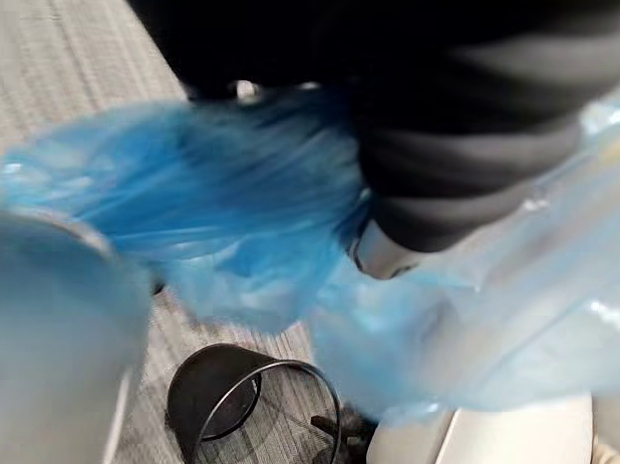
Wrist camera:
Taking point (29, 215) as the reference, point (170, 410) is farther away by 40.0 centimeters.
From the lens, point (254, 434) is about 62.6 centimeters away.
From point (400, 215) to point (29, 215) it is 14.6 centimeters.
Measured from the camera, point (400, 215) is 7.0 centimeters away.
